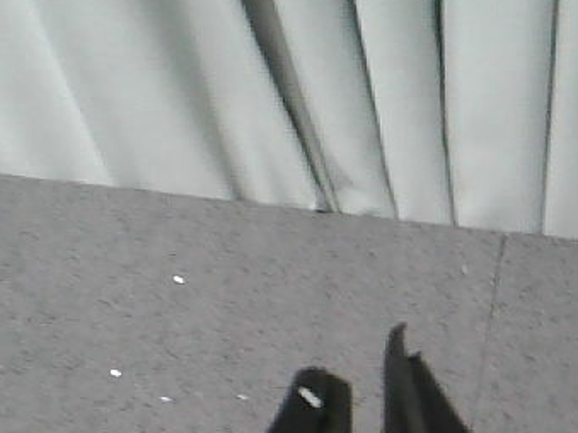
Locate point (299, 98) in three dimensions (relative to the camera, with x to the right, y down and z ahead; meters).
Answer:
(0.008, -0.091, 0.645)

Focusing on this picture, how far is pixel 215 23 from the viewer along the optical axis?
0.619 metres

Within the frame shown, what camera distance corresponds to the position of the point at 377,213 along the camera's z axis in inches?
27.72

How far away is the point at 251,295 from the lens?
25.60 inches

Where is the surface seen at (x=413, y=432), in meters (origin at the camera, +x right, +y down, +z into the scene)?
(0.014, 0.024, 0.093)

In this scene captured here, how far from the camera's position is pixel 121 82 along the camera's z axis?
69.4 cm

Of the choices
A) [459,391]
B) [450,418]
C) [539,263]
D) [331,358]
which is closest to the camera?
[450,418]

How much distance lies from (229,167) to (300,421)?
644 mm

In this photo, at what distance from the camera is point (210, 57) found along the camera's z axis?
65.0cm

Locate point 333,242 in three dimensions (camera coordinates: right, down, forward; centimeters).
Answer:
(3.6, 2.2, 68.6)

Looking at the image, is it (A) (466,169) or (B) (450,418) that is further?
(A) (466,169)

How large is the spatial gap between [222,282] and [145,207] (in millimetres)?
128

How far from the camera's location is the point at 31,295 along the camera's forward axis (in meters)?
0.680

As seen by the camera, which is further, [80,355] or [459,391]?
[80,355]

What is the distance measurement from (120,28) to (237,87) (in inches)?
3.93

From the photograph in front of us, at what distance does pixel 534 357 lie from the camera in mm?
572

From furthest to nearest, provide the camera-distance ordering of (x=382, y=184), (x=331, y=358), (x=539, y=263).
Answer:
(x=382, y=184) → (x=539, y=263) → (x=331, y=358)

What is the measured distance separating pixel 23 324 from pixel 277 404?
217mm

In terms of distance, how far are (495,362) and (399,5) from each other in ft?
0.834

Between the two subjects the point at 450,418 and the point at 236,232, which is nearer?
the point at 450,418

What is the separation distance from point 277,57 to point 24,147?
0.944ft

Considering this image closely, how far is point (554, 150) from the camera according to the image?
23.96 inches

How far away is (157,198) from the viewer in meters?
0.759
